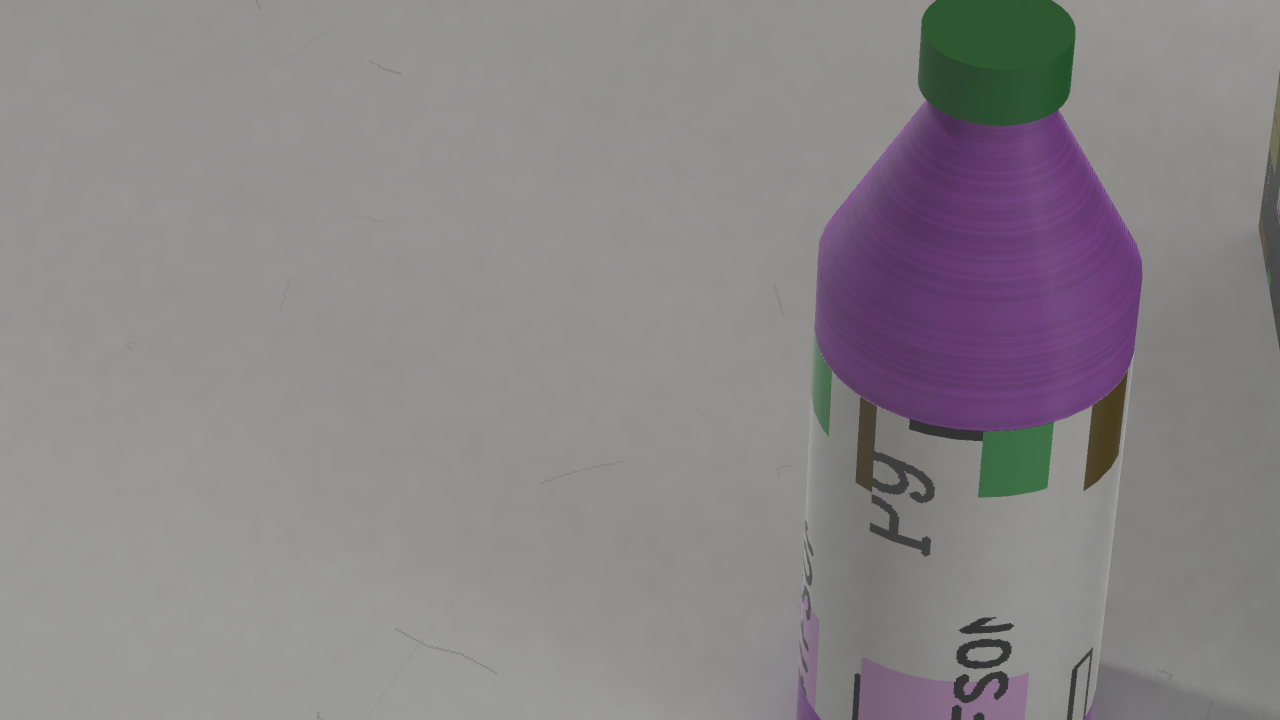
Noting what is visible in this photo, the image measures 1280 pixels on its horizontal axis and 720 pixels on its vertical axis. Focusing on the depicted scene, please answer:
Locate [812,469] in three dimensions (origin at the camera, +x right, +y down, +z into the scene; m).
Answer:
(0.036, 0.023, 0.771)

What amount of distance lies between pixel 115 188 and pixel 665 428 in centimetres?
17.9

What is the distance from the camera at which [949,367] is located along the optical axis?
0.722 meters

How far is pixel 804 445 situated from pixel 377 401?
107 mm

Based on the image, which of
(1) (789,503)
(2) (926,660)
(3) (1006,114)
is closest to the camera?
(3) (1006,114)

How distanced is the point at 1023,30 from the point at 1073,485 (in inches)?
3.86

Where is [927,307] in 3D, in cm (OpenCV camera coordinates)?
(5.7, -1.0, 72.0)

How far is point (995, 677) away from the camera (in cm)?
77.2

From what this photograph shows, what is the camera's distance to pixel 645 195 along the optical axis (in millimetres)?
984

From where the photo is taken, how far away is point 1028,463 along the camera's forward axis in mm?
737

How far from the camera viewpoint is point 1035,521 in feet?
2.453

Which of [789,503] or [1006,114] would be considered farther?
[789,503]

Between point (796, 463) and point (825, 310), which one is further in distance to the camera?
point (796, 463)

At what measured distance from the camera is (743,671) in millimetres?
836

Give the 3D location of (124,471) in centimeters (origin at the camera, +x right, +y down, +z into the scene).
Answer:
(-12.6, 2.7, 89.1)

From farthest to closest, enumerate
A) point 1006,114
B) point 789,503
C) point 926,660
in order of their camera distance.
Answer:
1. point 789,503
2. point 926,660
3. point 1006,114

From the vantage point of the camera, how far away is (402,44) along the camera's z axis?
41.03 inches

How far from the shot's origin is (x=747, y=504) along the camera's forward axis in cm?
88.3

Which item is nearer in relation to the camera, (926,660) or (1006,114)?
(1006,114)

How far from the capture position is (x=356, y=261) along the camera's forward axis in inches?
37.78

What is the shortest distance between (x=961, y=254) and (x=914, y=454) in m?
0.046

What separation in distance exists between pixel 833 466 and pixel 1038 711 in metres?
0.075

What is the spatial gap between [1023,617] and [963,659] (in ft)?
0.052
